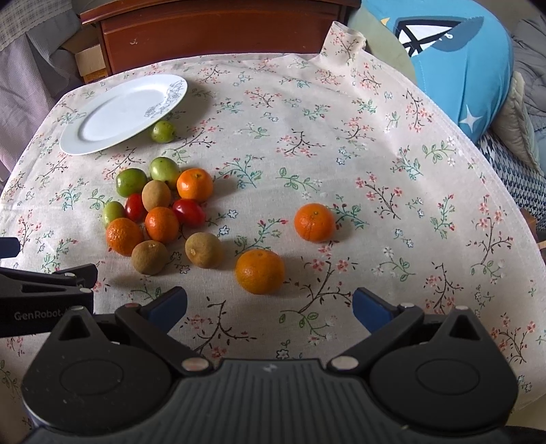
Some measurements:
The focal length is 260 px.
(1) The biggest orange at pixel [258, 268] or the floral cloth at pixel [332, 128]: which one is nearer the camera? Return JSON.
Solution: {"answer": "biggest orange"}
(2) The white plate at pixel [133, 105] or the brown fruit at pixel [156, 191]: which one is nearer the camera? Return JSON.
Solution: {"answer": "brown fruit"}
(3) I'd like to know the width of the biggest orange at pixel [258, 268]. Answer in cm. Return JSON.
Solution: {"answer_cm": 3.5}
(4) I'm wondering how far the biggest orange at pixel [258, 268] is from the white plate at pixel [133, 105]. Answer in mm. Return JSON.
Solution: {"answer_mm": 324}
